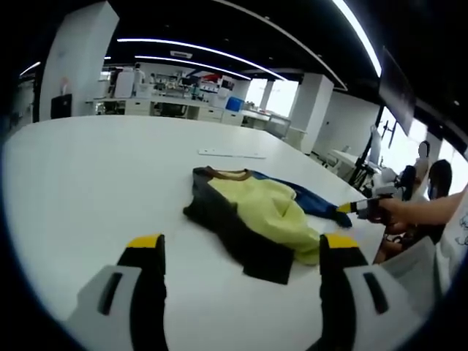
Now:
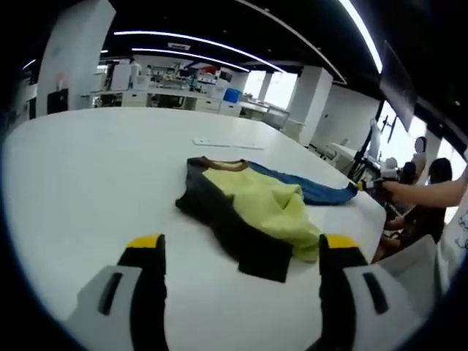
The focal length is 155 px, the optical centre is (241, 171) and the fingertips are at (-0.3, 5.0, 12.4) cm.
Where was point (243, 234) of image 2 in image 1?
[248, 239]
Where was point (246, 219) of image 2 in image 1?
[249, 225]
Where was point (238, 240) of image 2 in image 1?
[243, 245]
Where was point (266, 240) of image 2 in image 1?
[269, 244]
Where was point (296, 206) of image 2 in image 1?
[295, 212]
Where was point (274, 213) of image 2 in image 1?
[275, 219]
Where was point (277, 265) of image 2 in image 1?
[280, 269]
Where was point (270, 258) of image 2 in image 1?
[273, 262]
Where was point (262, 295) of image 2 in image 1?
[266, 296]
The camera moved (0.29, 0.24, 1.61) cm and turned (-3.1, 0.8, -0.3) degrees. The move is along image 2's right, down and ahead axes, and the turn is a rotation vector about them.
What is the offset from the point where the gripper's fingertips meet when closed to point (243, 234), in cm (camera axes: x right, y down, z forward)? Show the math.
Match in image 1: (248, 239)
Lens distortion: small
With the camera's turn undone = (248, 239) rotated by (3.1, -0.8, 0.3) degrees = (245, 229)
Disparity in y = 229 − 234 = -5 px, too small to triangulate
Depth by eye ≈ 20.4 cm
Right of the camera ≈ 0.4 cm
Down from the camera ≈ 8.9 cm
From the fingertips = (right, down, depth) − fingertips = (0.4, 8.9, 20.4) − (-0.3, 5.0, 12.4) = (0.7, 3.9, 8.0) cm
Between the fingers? no
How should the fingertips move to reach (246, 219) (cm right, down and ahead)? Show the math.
Match in image 1: (249, 225)
Lens distortion: small
With the camera's turn undone = (249, 225) rotated by (3.1, -0.8, 0.3) degrees = (246, 216)
Disparity in y = 216 − 219 = -3 px, too small to triangulate
Depth by eye ≈ 21.6 cm
Right of the camera ≈ 0.7 cm
Down from the camera ≈ 6.9 cm
From the fingertips = (right, down, depth) − fingertips = (0.7, 6.9, 21.6) − (-0.3, 5.0, 12.4) = (1.0, 1.9, 9.2) cm
Between the fingers? no
